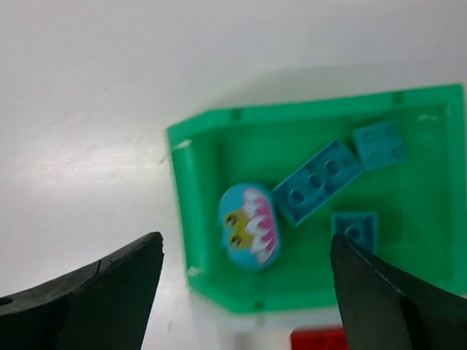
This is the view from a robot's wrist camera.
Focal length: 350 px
How far is the green container near (224, 147) from my fingertips? Give it in centimetres. Number only.

13.4

